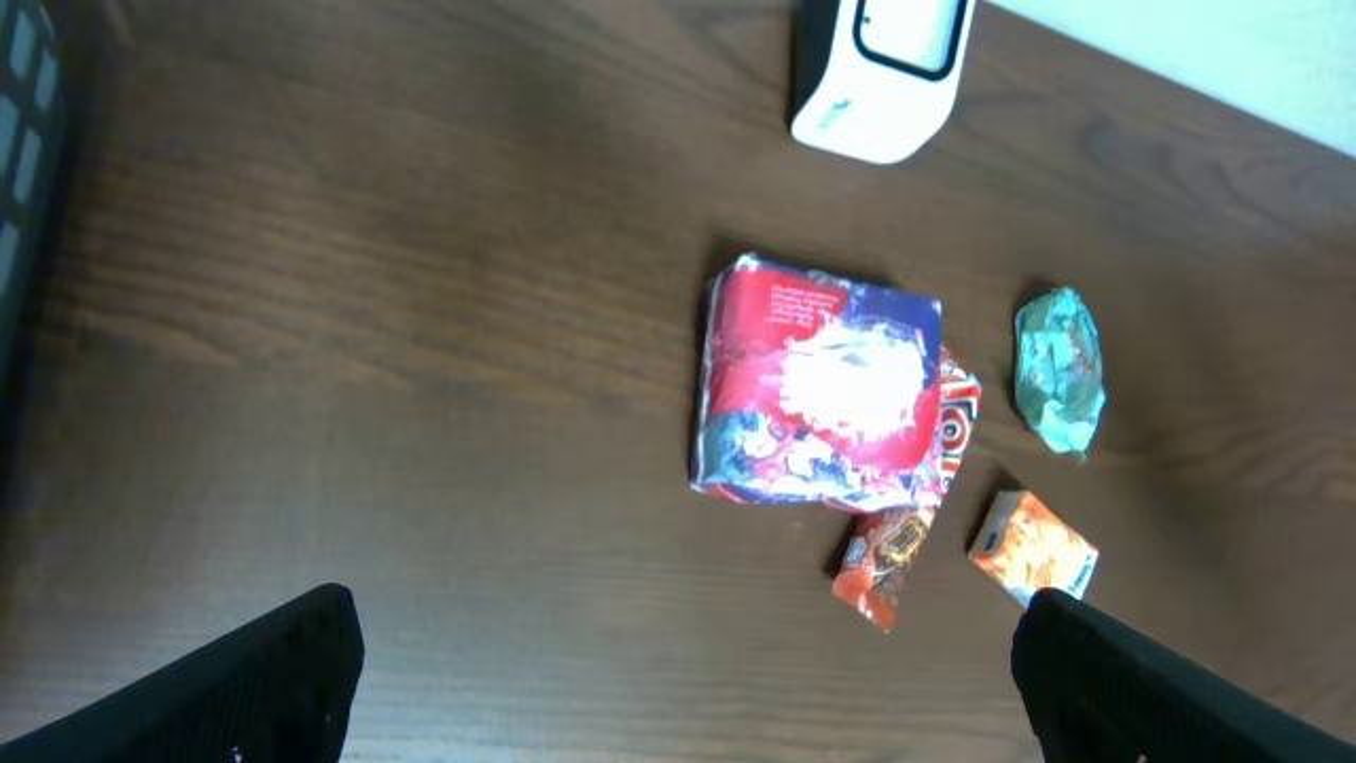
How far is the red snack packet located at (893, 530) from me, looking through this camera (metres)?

0.389 metres

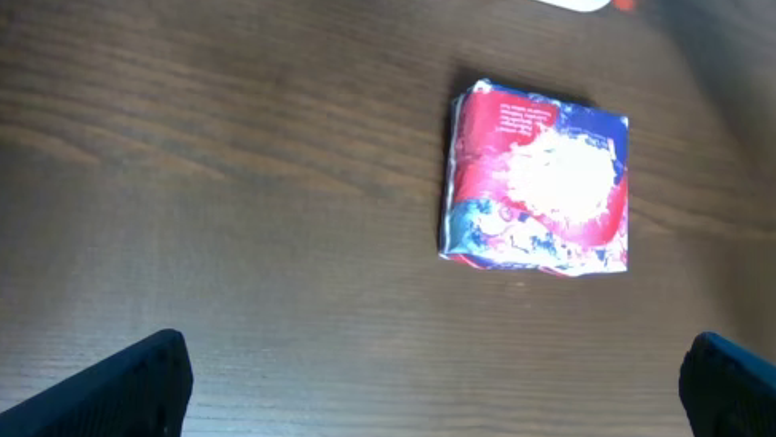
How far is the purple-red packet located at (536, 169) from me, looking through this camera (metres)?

0.345 metres

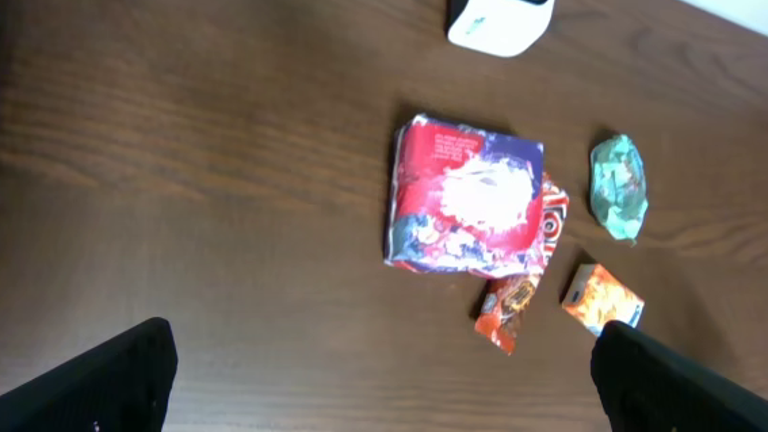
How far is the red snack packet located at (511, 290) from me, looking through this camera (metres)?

0.390 metres

